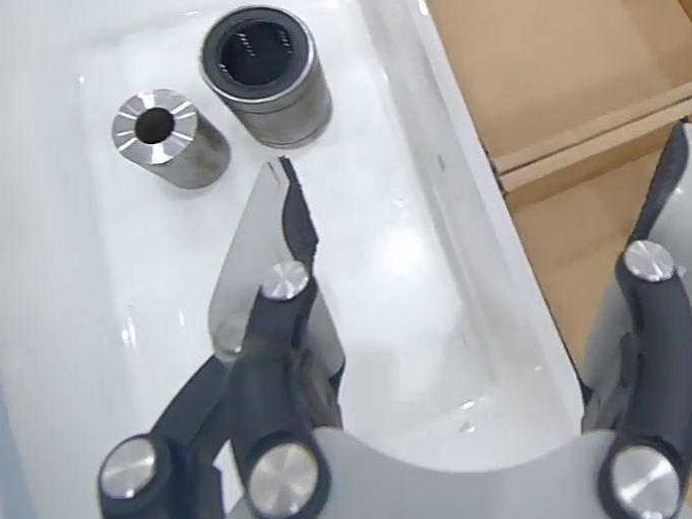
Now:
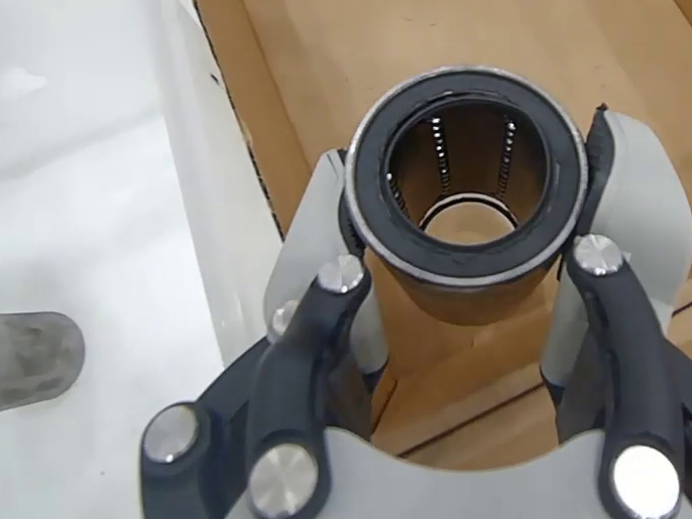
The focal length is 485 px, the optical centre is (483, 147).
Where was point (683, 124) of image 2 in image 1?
[657, 37]
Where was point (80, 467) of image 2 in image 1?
[218, 237]
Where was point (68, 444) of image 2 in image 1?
[208, 220]
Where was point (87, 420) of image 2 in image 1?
[226, 203]
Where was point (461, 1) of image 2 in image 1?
out of view
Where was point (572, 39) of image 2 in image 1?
out of view
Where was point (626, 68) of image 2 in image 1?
out of view
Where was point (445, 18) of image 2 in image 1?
out of view
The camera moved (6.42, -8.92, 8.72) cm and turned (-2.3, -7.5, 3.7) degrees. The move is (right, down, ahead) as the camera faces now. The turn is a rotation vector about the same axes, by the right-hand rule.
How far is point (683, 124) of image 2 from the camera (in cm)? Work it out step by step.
In image 1: (657, 37)
Lens distortion: small
Without the rotation = (657, 37) rotated by (2.3, 7.5, -3.7) degrees = (726, -5)
Disparity in y = -5 - 124 = -129 px
Pixels from centre = -5 - 147 = -152 px
Depth = (focal length × move down - pixels from centre × move ahead) / disparity = (485 × (-8.92) - (-152) × 8.72) / (-129) = (-4326.2 - (-1325.44)) / (-129) = -3000.76 / (-129) = 23.3 cm
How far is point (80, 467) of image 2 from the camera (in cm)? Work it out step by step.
In image 1: (218, 237)
Lens distortion: too large to triangulate
Estimated depth ≈ 19.1 cm
